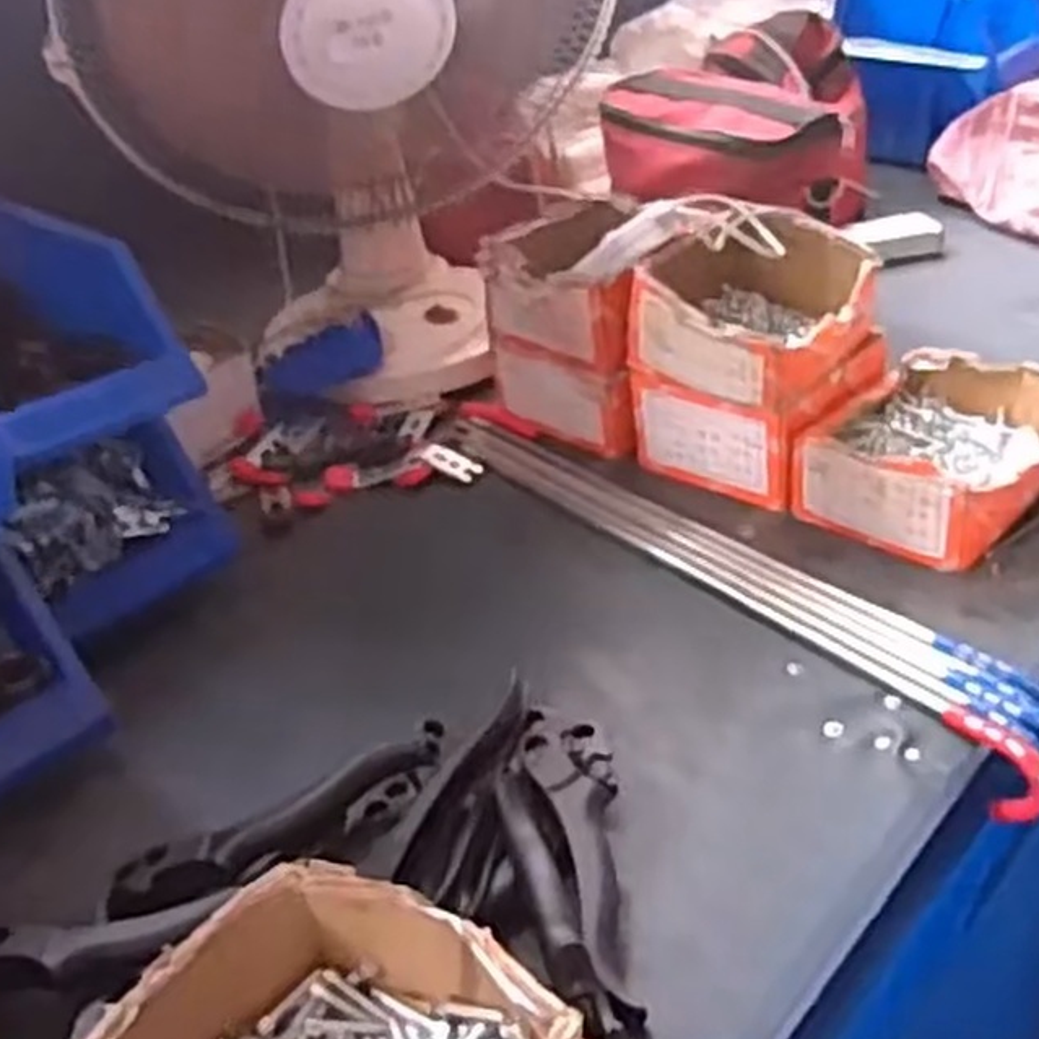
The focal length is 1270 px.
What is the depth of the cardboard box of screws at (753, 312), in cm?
91.1
